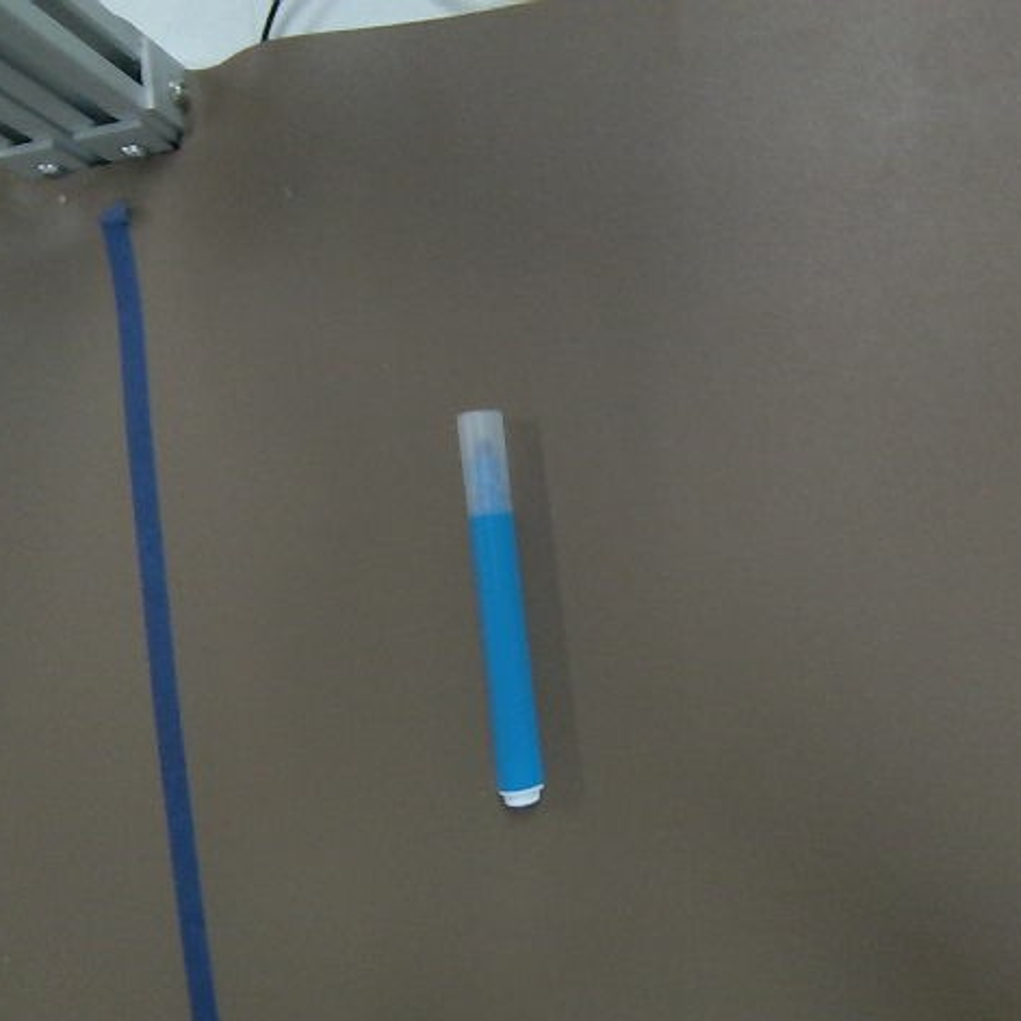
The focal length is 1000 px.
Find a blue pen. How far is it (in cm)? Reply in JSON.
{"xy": [482, 428], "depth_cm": 33.7}
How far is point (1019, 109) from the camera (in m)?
0.323
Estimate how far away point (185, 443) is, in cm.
36.3
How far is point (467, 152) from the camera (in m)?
0.351
